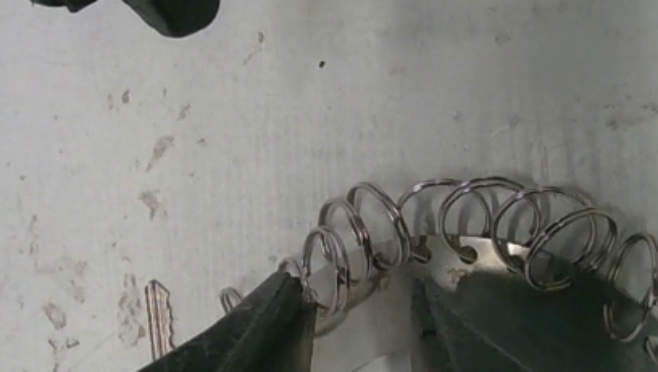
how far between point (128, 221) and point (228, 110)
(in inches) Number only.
1.9
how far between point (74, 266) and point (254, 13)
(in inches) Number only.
3.9
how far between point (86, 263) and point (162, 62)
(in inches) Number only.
2.7
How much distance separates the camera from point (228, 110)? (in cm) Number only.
19.8
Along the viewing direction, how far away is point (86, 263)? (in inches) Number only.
8.9
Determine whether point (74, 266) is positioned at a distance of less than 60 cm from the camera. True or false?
True
